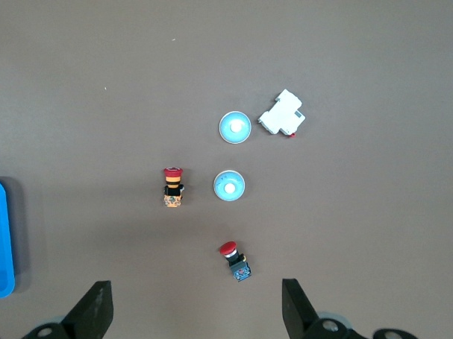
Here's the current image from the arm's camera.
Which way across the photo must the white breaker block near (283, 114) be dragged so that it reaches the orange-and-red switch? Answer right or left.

left

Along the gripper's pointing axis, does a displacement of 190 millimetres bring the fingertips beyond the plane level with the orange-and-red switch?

No

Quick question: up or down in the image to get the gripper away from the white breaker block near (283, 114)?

down

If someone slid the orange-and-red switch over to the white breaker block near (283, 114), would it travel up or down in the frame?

up

